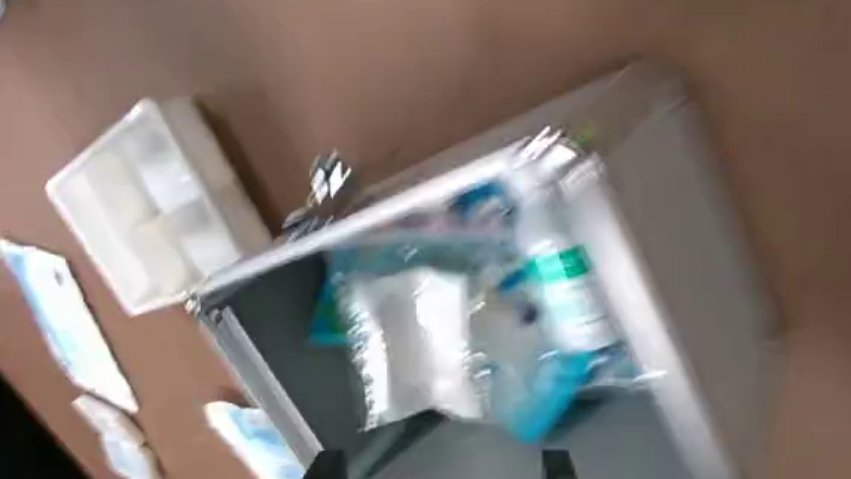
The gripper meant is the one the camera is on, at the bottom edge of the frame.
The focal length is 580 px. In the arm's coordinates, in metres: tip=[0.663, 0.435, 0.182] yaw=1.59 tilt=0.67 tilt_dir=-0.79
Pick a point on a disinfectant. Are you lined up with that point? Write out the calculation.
Disinfectant: at (573, 295)
Going straight down, the gripper lands at: (640, 211)
Error right in the image ≈ -0.011 m
Error up in the image ≈ -0.021 m
Image right, in the arm's axes = (cos(yaw), sin(yaw)) = (cos(1.59), sin(1.59)) = (-0.019, 1.000)
Image up, in the arm's axes = (-sin(yaw), cos(yaw)) = (-1.000, -0.019)
Move = error right × image right + error up × image up = -0.011 × (-0.019, 1.000) + (-0.021) × (-1.000, -0.019) = (0.021, -0.011) m
New position = tip + move = (0.663, 0.435) + (0.021, -0.011) = (0.684, 0.424) m
Length of the move = √(0.021² + (-0.011)²) = 0.024 m
Lined up (within 0.02 m)? 0.024 ≥ 0.02, so no
